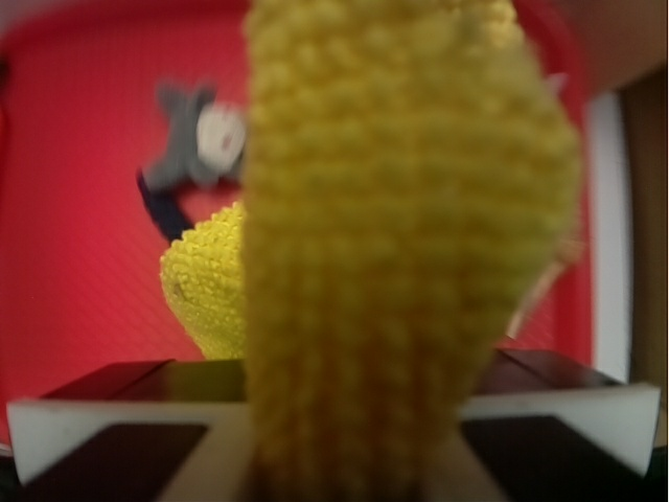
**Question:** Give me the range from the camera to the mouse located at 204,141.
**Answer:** Close to 0.180 m.

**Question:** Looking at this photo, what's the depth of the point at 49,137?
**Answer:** Around 0.208 m.

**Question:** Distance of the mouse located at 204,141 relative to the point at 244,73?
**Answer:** Best guess: 0.063 m.

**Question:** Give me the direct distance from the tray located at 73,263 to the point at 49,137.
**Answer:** The distance is about 0.083 m.

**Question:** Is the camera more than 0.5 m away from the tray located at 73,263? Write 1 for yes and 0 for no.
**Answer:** 0

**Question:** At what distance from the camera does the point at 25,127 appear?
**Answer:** The depth is 0.207 m.

